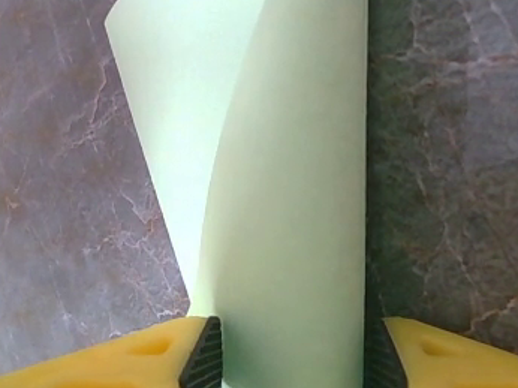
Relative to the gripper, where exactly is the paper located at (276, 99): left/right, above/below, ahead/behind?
0.3 centimeters to the left, 4.0 centimeters up and 0.5 centimeters forward, relative to the hand.
